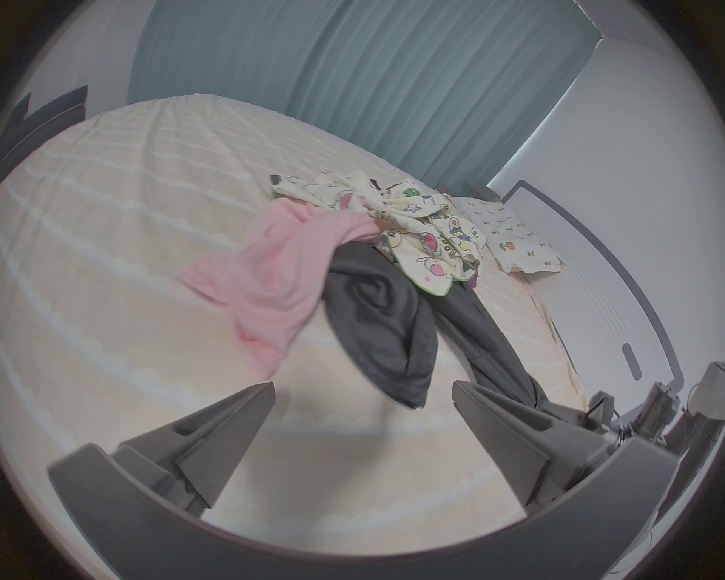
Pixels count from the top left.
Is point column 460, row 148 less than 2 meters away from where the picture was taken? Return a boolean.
True
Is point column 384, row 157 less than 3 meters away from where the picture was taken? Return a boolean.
True
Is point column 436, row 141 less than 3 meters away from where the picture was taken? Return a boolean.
True
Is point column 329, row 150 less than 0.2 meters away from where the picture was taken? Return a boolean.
False
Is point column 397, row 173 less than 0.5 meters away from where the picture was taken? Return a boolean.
False
